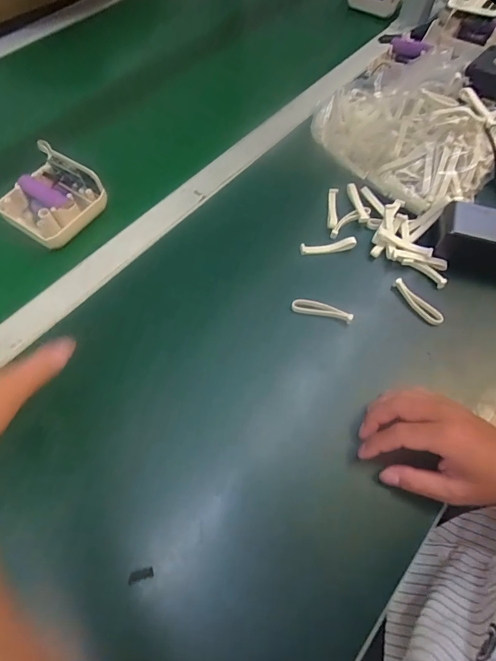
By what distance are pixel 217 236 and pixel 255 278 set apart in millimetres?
68

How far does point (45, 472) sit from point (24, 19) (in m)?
0.751

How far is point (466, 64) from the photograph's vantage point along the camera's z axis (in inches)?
19.63

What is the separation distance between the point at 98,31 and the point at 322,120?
1.617 feet

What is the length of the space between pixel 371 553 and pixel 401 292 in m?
0.278

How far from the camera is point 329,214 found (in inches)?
18.67

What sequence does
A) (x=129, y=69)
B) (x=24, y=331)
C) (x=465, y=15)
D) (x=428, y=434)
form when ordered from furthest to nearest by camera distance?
1. (x=129, y=69)
2. (x=465, y=15)
3. (x=24, y=331)
4. (x=428, y=434)

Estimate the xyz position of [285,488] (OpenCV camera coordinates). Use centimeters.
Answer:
(4.4, 18.3, 46.1)

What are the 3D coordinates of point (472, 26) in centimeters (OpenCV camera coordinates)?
(35.7, -48.3, 59.8)

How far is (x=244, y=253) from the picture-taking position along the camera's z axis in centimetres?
48.5

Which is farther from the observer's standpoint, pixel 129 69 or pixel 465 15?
pixel 129 69

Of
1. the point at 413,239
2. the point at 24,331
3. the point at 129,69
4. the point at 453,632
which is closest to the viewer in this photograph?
the point at 453,632

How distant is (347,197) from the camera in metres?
0.505

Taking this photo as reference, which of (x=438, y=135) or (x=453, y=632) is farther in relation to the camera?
(x=438, y=135)

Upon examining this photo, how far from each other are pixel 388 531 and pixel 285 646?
150 mm

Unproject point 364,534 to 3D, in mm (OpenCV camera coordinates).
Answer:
(126, 220, 429)

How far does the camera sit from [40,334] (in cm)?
40.5

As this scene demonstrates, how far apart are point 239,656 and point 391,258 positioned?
0.418 meters

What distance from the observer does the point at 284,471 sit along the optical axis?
0.472 m

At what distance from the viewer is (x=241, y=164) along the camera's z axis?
0.547 metres

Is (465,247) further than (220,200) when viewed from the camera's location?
No

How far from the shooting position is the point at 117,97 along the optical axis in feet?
2.694

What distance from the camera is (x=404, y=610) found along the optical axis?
0.317 meters
